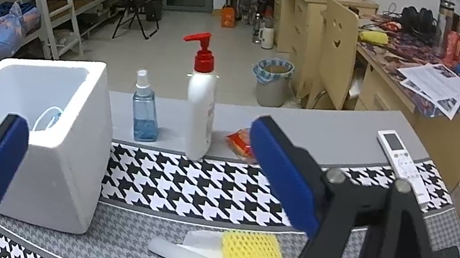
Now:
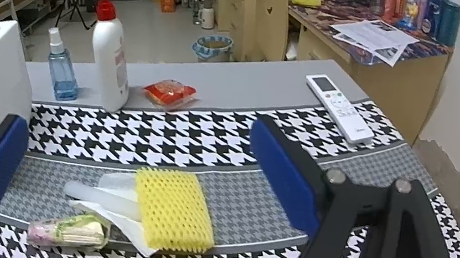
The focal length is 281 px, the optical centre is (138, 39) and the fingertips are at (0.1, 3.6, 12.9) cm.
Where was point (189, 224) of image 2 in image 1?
out of view
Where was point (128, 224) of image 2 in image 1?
out of view
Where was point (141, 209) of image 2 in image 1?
out of view
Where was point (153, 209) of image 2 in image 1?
out of view
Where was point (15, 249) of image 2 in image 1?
out of view
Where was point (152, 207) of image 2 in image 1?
out of view
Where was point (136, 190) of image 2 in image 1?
[222, 252]
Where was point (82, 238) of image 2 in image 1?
out of view
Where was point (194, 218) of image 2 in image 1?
out of view
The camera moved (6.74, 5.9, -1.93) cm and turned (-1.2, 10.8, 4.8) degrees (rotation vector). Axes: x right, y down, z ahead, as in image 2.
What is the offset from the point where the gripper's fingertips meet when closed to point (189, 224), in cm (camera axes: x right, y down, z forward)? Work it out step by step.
In image 1: out of view, so can't triangulate
Depth by eye ≈ 20.7 cm
Right of the camera ≈ 4.6 cm
Down from the camera ≈ 16.6 cm
Offset = (right, down, depth) − fingertips = (4.6, 16.6, 20.7) − (0.1, 3.6, 12.9) = (4.5, 13.0, 7.8) cm
Between the fingers? no
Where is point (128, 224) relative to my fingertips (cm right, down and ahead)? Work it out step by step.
In image 1: out of view, so can't triangulate
Depth by eye ≈ 20.8 cm
Right of the camera ≈ -0.9 cm
Down from the camera ≈ 16.3 cm
Offset = (right, down, depth) − fingertips = (-0.9, 16.3, 20.8) − (0.1, 3.6, 12.9) = (-1.0, 12.7, 7.9) cm
Between the fingers? no
